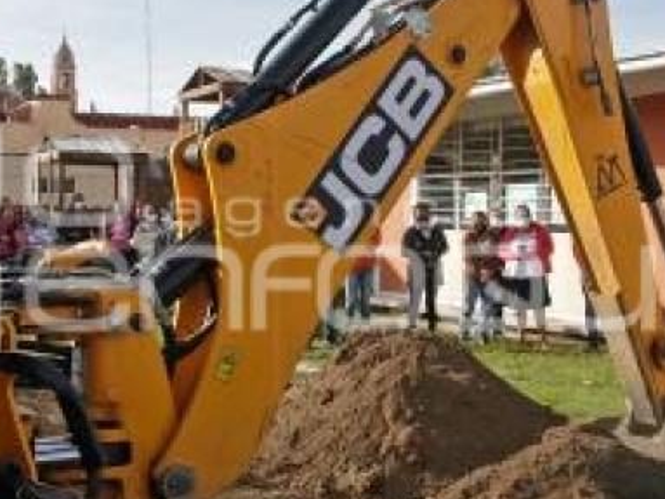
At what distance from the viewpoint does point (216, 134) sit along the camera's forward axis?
4568mm

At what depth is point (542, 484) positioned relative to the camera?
620cm

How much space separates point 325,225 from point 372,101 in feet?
1.47

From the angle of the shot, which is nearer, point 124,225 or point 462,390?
point 462,390

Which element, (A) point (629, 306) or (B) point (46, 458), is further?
(A) point (629, 306)

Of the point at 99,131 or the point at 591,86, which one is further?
the point at 99,131

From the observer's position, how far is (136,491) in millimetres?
4331

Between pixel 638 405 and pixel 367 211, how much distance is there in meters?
1.74

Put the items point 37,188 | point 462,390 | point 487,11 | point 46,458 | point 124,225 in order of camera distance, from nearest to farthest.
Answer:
point 46,458 < point 487,11 < point 462,390 < point 124,225 < point 37,188

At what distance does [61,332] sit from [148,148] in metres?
28.6

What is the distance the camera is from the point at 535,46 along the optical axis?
530 cm

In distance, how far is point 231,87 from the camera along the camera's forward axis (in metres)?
5.56

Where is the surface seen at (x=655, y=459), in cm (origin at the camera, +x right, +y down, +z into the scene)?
(131, 86, 619)

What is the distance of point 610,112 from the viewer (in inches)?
215

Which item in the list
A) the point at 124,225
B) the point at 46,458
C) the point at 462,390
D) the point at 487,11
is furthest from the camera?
the point at 124,225

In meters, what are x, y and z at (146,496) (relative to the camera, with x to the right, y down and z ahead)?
(-0.55, 0.73, 4.35)

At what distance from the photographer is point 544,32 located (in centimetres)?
523

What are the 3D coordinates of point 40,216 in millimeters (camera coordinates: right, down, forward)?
(-4136, -468, 20772)

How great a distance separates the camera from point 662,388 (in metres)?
5.77

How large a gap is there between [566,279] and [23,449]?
576 inches

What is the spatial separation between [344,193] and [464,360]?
15.8 ft

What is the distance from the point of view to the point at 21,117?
43900 millimetres

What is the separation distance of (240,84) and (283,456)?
4.13 metres
